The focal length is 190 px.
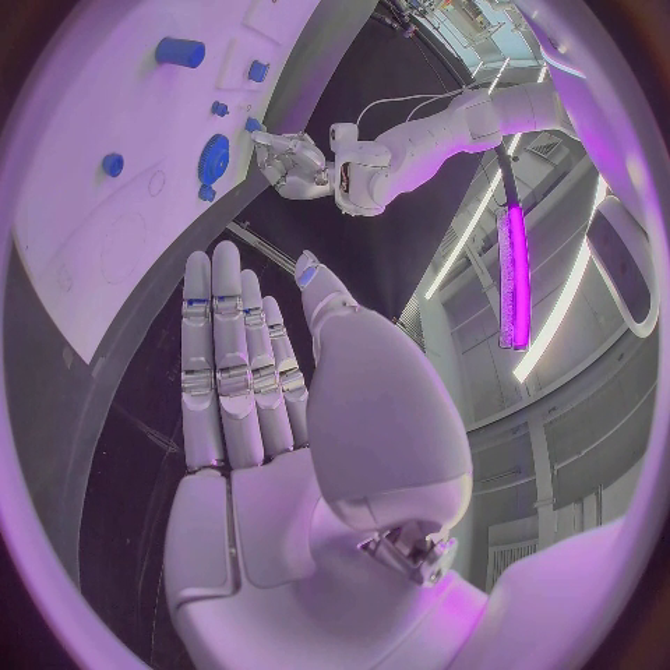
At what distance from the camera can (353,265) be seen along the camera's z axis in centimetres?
125.8

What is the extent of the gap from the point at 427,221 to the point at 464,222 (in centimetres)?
273.1

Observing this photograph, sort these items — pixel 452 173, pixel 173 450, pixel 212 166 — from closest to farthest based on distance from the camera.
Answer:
pixel 212 166, pixel 173 450, pixel 452 173

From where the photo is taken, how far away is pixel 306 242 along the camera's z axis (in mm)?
1124

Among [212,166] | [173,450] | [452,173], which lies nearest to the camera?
[212,166]

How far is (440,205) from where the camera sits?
3.537 feet

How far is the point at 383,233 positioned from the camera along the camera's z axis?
3.790 ft

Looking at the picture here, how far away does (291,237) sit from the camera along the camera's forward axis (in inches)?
42.40

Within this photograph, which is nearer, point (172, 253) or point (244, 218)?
point (172, 253)

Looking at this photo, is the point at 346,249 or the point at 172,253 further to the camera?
the point at 346,249

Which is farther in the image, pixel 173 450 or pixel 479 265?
pixel 479 265

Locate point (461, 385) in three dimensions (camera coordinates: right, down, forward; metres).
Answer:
(1.903, 0.600, 2.290)

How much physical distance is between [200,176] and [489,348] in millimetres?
3230

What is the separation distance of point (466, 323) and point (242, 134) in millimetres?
3268

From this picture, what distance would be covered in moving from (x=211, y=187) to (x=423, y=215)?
1.305m

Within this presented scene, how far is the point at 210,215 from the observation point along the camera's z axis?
0.942 feet

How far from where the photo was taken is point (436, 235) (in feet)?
3.900

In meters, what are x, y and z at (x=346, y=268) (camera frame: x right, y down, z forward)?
(0.122, -0.359, 1.263)

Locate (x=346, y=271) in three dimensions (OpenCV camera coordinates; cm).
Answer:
(12.3, -34.5, 127.3)

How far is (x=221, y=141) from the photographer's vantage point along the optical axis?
6.92 inches

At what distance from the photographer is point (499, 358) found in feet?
6.628

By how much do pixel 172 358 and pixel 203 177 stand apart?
69.4 centimetres

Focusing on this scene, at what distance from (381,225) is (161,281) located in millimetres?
1198
